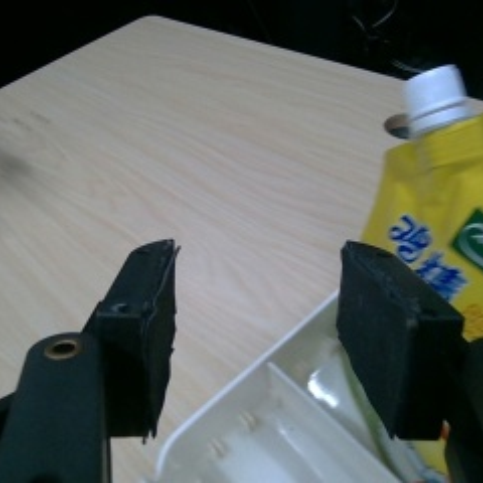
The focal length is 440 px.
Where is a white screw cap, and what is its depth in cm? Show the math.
Pixel: (435, 95)
Opposite edges: (424, 73), (441, 125)
Size in the image = √((441 - 424)² + (125 - 73)²) = 55 px
Actual size ≈ 2.1 cm
Distance from the camera = focal length × actual size / size in the image = 440 × 2.1 / 55 = 16.8 cm
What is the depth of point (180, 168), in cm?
47.5
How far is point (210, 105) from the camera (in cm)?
55.2
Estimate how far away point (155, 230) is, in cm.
41.8
